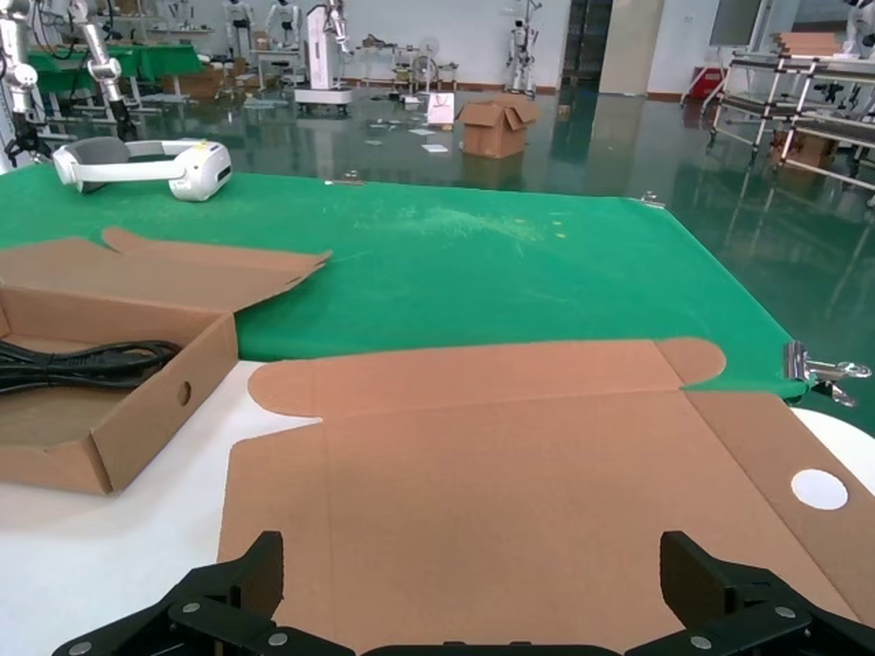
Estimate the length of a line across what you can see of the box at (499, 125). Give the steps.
Real size ~ 39.9 cm
Opposite edges: (499, 96), (499, 157)
Size in the image = 157 - 96 = 61 px
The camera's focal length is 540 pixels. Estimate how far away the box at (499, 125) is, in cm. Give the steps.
Distance from the camera = focal length * real size / size in the image = 540 * 39.9 / 61 = 353.2 cm
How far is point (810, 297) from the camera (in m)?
2.36
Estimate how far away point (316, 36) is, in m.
4.90
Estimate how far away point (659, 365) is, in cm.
47.0
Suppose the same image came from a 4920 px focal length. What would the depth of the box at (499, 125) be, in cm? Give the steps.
Distance from the camera = focal length * real size / size in the image = 4920 * 39.9 / 61 = 3218.2 cm
